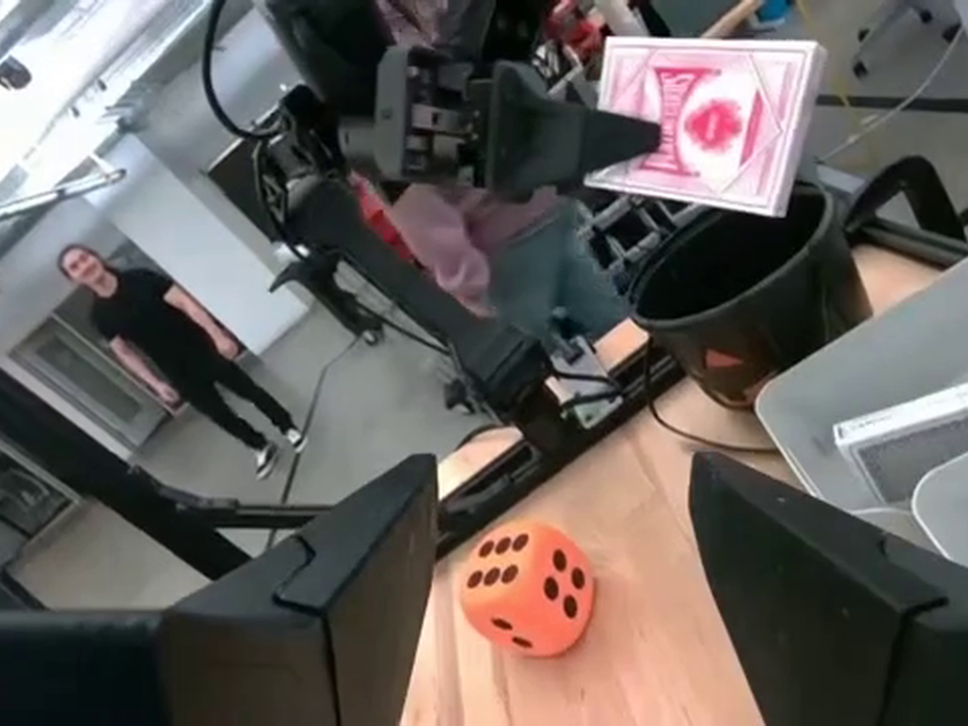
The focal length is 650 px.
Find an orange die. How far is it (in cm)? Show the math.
Pixel: (525, 573)
Edge pixels: (474, 552), (585, 626)
Size in the image = sqrt((585 - 474)**2 + (626 - 552)**2) = 133 px
True size ~ 10.4 cm
Distance from the camera = focal length * true size / size in the image = 650 * 10.4 / 133 = 50.8 cm
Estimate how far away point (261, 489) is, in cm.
376.9
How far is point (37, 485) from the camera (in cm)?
469.7
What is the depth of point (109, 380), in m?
4.84
